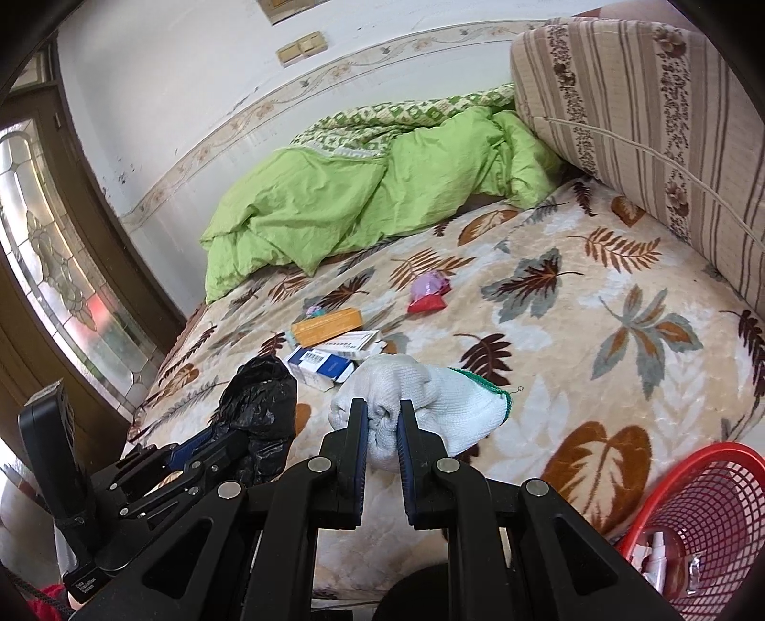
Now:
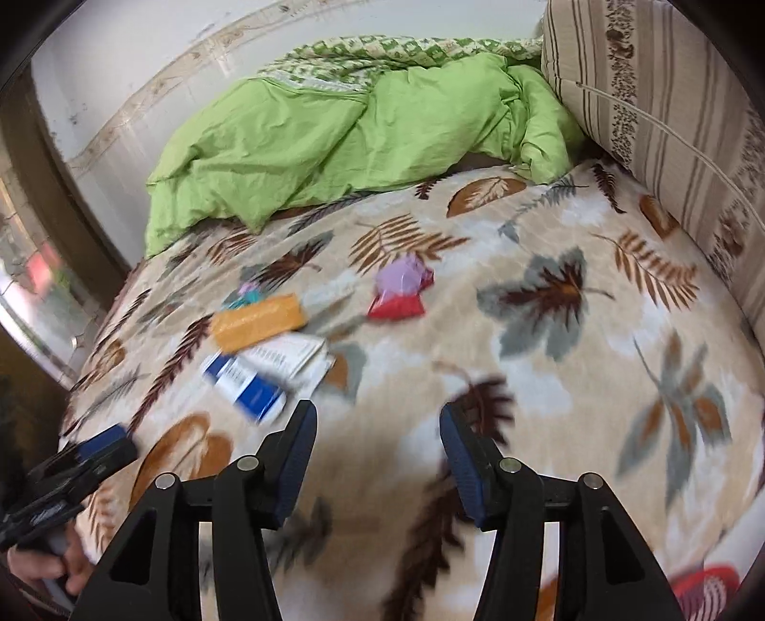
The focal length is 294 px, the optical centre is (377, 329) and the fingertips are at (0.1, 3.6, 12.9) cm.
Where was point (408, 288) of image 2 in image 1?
[432, 291]
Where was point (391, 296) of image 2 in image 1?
[422, 296]
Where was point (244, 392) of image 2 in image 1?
[322, 365]
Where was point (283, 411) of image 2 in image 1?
[354, 371]
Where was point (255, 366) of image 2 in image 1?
[329, 350]
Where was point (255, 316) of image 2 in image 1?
[325, 321]
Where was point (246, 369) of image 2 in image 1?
[322, 353]
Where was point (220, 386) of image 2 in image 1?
[303, 365]
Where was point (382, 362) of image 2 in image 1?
[420, 339]
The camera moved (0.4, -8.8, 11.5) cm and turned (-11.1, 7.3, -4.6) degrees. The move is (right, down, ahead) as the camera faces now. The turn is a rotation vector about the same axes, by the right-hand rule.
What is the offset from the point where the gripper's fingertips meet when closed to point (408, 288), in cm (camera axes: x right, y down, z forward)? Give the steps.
In image 1: (432, 291)
Lens distortion: small
With the camera's turn undone = (432, 291) rotated by (11.1, -7.3, 4.6) degrees = (401, 235)
Shift in y = 235 - 288 = -53 px
Pixels from centre = 235 - 329 = -94 px
Depth = (focal length × move down - pixels from centre × move ahead) / shift = (294 × (-8.8) - (-94) × 11.5) / (-53) = (-2587.2 - (-1081)) / (-53) = -1506.2 / (-53) = 28.4 cm
Right of the camera = (x - centre x) × depth / focal length = (408 - 377) × 28.4 / 294 = 3.0 cm
Down from the camera = (y - centre y) × depth / focal length = (288 - 329) × 28.4 / 294 = -4.0 cm
Offset = (right, down, depth) - fingertips = (3.0, -4.0, 28.4) - (0.1, 3.6, 12.9) = (2.9, -7.6, 15.5) cm
Between the fingers? no
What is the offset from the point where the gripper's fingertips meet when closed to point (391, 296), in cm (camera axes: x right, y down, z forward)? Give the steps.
In image 1: (422, 296)
Lens distortion: small
With the camera's turn undone = (422, 296) rotated by (11.1, -7.3, 4.6) degrees = (390, 239)
Shift in y = 239 - 296 = -57 px
Pixels from centre = 239 - 329 = -90 px
Depth = (focal length × move down - pixels from centre × move ahead) / shift = (294 × (-8.8) - (-90) × 11.5) / (-57) = (-2587.2 - (-1035)) / (-57) = -1552.2 / (-57) = 27.2 cm
Right of the camera = (x - centre x) × depth / focal length = (391 - 377) × 27.2 / 294 = 1.3 cm
Down from the camera = (y - centre y) × depth / focal length = (296 - 329) × 27.2 / 294 = -3.1 cm
Offset = (right, down, depth) - fingertips = (1.3, -3.1, 27.2) - (0.1, 3.6, 12.9) = (1.2, -6.7, 14.3) cm
Between the fingers? no
